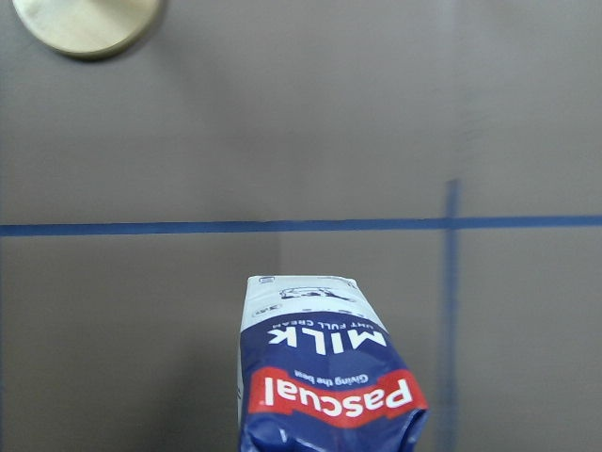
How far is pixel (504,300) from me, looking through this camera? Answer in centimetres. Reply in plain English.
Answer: Pixel (504,300) is at a depth of 38.3 centimetres.
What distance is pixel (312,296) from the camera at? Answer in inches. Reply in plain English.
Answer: The camera is separated from pixel (312,296) by 8.9 inches.
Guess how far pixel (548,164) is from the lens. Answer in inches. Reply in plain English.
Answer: In camera coordinates, pixel (548,164) has a depth of 15.0 inches.
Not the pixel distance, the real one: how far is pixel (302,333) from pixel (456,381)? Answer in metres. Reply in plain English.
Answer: The straight-line distance between pixel (302,333) and pixel (456,381) is 0.250 metres.
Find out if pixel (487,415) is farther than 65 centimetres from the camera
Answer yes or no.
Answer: No.
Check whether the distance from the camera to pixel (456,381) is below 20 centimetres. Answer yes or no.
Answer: No.
